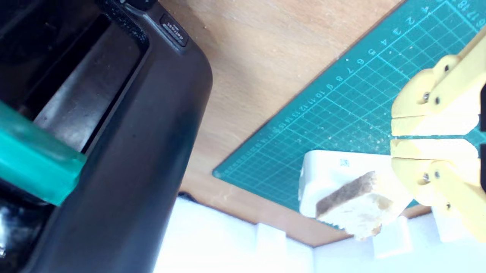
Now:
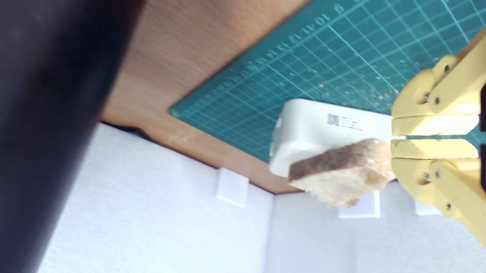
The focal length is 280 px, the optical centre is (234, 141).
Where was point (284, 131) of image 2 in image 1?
[306, 176]
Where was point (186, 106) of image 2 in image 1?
[226, 167]
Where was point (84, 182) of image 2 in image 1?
hidden
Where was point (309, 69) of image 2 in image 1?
[318, 127]
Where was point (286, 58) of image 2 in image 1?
[300, 122]
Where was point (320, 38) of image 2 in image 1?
[321, 105]
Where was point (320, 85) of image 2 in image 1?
[329, 138]
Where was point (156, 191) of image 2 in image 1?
[204, 247]
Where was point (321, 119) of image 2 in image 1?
[335, 163]
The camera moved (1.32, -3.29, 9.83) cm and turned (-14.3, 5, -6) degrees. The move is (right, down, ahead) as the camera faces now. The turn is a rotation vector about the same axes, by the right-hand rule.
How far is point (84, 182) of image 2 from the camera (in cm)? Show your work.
Same point in image 1: hidden, so can't triangulate
Estimated depth ≈ 45.5 cm
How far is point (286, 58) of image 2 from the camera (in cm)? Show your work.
Same point in image 1: (300, 122)
Lens distortion: small
Corrected for the turn = (300, 122) rotated by (14.3, -5, 6) degrees = (282, 56)
Shift in x = 282 - 286 = -4 px, too small to triangulate
Estimated depth ≈ 27.9 cm
